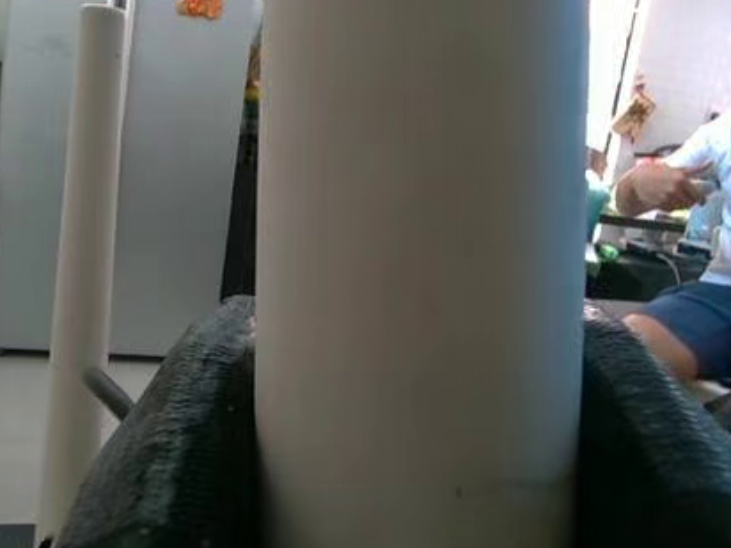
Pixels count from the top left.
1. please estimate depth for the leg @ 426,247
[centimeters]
about 6.1 centimeters
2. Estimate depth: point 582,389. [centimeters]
about 7.3 centimeters
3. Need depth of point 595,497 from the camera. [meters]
about 0.068 meters
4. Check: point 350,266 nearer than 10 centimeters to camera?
yes
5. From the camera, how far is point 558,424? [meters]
about 0.066 meters
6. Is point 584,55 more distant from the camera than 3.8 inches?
no
